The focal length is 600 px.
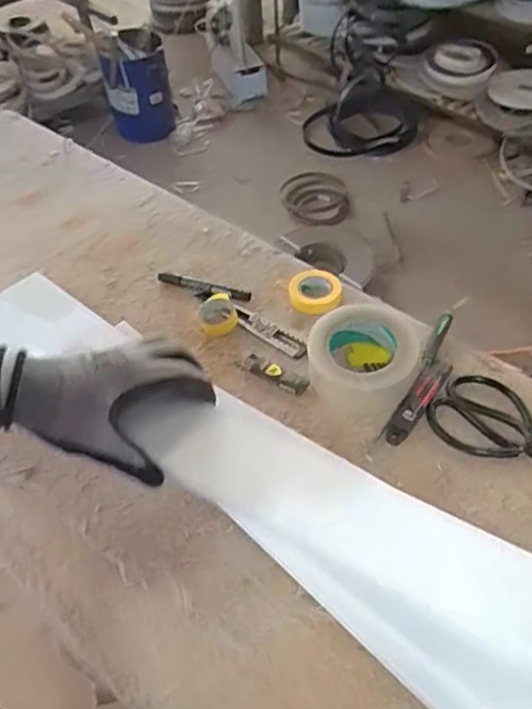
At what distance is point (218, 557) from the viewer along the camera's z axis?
0.545 m

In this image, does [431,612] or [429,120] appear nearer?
[431,612]

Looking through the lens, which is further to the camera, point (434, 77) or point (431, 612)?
point (434, 77)

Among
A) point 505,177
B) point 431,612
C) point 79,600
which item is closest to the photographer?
point 431,612

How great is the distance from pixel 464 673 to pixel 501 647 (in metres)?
0.033

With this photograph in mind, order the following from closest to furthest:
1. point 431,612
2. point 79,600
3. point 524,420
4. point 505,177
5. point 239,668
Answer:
point 431,612 → point 239,668 → point 79,600 → point 524,420 → point 505,177

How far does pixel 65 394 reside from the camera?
0.446m

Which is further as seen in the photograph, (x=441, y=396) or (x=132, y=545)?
(x=441, y=396)

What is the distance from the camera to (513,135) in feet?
7.884

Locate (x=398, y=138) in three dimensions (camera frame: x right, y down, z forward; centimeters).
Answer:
(55.1, -89.6, 252.6)

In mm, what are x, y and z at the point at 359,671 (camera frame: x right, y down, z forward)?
(75, 255, 476)

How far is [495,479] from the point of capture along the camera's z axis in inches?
23.07

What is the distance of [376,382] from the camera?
2.075 feet

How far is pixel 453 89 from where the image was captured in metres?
2.523

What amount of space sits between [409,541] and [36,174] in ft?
2.898

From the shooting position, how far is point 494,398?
641mm

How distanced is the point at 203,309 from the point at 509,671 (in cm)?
51.1

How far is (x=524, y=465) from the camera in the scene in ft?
1.933

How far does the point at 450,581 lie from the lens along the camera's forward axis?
442 mm

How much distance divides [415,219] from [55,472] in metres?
1.969

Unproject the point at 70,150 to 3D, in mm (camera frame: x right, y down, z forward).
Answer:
(-338, -352, 1064)

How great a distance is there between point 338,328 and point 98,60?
2285 mm

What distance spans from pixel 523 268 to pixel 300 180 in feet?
3.047
